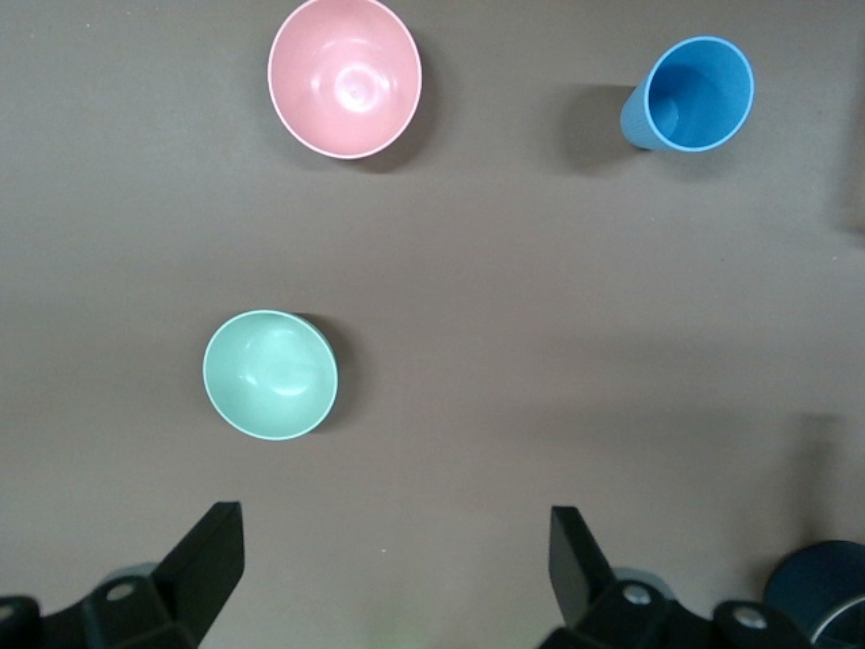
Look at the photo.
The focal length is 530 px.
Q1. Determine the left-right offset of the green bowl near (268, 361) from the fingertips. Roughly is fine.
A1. Looks like 17 cm left.

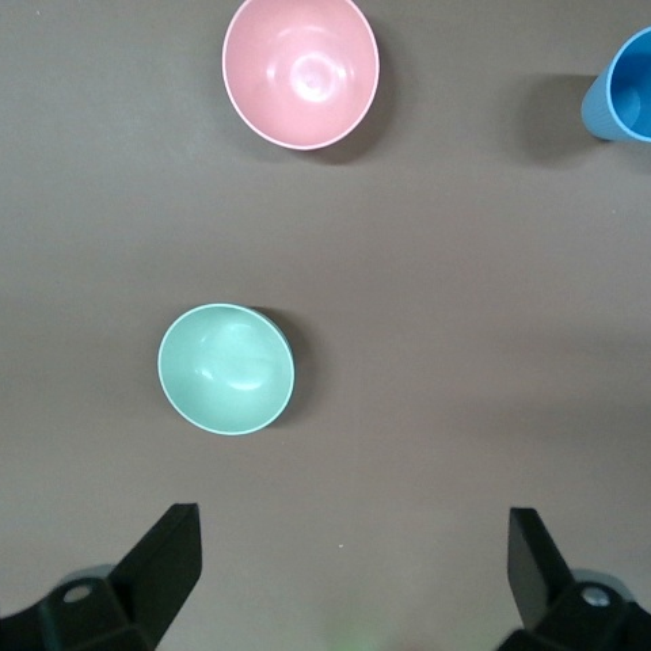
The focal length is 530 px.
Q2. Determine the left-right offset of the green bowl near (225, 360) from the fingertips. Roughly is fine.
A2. Looks like 17 cm left.

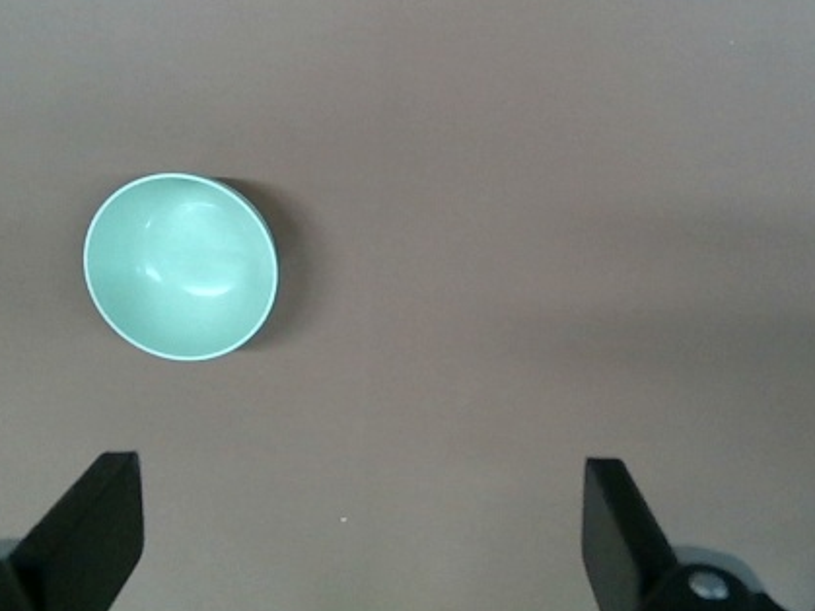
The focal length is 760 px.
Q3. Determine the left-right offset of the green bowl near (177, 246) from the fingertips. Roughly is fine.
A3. Looks like 17 cm left.

